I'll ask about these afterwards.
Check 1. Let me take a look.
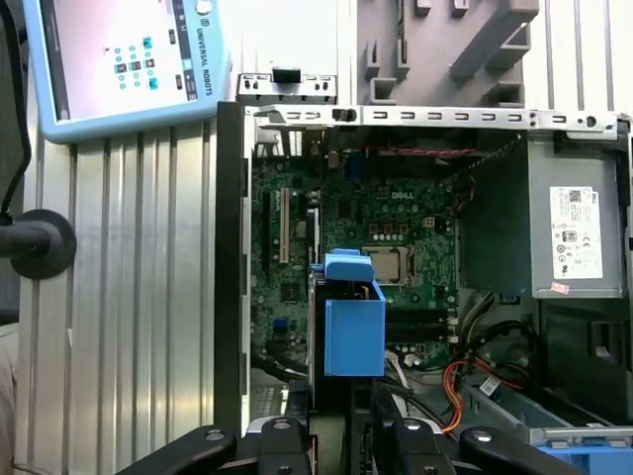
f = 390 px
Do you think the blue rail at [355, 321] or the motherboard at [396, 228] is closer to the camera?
The blue rail.
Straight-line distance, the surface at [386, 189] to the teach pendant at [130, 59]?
33.6 cm.
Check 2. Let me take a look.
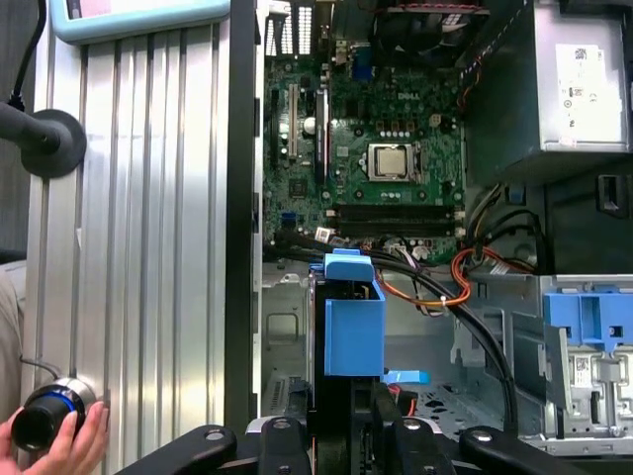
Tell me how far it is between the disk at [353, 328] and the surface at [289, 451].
4.4 cm.
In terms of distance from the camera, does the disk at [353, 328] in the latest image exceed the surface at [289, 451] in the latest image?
Yes.
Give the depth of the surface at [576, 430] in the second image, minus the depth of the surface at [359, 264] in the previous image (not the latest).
17.0 cm.
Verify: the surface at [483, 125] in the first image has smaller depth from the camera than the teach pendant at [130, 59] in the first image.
Yes.
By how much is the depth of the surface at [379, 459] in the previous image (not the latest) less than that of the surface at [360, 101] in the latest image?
34.5 cm.
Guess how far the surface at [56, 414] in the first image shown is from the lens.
44.8 cm.
